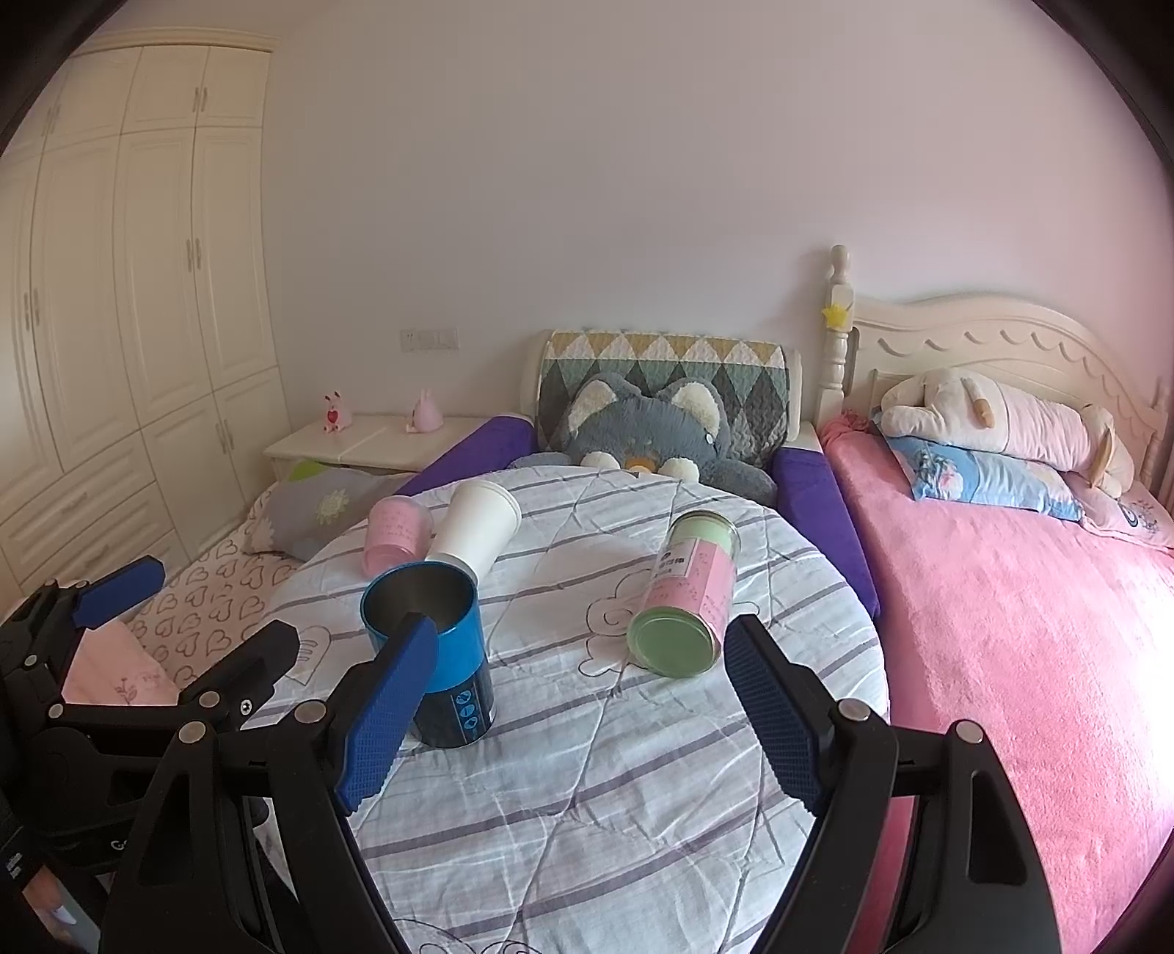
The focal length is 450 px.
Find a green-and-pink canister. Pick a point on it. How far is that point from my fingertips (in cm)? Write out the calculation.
Where the fingertips would meet: at (582, 628), depth ≈ 12.9 cm
Green-and-pink canister: at (690, 595), depth ≈ 28.4 cm
Ahead = object depth - fingertip depth = 28.4 - 12.9 = 15.5 cm
Right of the fingertips ≈ 7.1 cm
Down from the fingertips ≈ 2.3 cm
Straight-line distance = √(ahead² + right² + down²) = √(15.5² + 7.1² + 2.3²) = 17.2 cm
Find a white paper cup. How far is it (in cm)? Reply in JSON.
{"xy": [473, 529], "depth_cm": 38.9}
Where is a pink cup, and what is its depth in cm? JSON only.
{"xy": [396, 531], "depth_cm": 38.6}
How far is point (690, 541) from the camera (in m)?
0.337
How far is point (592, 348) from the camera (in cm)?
117.3
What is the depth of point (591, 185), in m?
1.064
